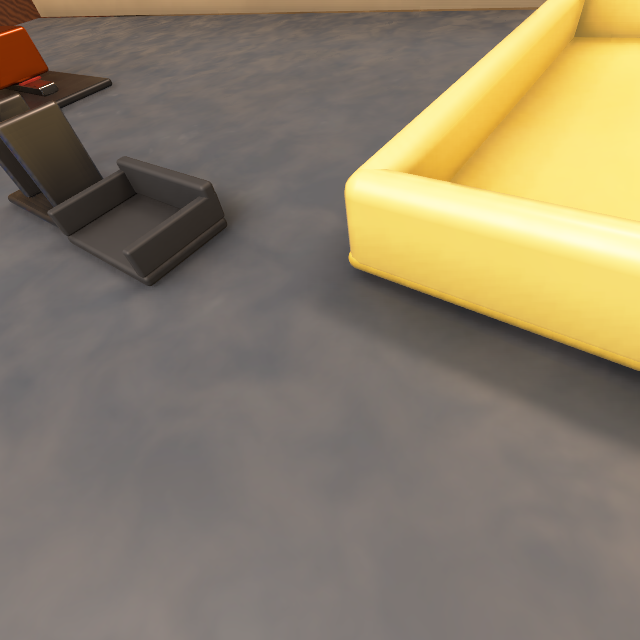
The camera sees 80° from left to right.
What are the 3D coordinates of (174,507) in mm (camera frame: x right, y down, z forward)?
(-55, 71, 144)

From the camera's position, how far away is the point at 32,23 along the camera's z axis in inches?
43.79

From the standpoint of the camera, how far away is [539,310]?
15.1cm

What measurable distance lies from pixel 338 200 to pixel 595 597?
236 millimetres

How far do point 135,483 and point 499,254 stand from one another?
0.170 metres

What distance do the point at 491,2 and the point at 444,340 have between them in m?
0.590

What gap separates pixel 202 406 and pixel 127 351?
6.1 cm

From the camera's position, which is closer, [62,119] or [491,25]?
[62,119]

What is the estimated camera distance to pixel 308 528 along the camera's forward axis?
0.132m

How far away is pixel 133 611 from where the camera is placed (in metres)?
0.124

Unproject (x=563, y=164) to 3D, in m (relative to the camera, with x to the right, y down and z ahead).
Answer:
(0.143, -0.092, 0.223)

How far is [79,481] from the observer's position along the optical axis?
0.156 meters

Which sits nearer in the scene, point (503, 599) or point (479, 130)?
point (503, 599)

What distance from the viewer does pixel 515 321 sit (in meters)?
0.162

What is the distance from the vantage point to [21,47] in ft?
1.731

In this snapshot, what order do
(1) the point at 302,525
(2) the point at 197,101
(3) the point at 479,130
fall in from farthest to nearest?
(2) the point at 197,101 → (3) the point at 479,130 → (1) the point at 302,525

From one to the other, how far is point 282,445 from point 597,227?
0.137 metres

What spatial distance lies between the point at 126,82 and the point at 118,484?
599 millimetres

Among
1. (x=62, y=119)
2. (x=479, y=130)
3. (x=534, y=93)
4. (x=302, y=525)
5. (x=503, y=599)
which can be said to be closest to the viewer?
(x=503, y=599)

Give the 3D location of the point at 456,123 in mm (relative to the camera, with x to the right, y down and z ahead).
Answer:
(74, -106, 204)

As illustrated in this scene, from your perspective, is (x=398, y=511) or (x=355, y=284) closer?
(x=398, y=511)

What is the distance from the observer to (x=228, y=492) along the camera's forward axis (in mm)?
145

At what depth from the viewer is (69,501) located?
0.151 meters
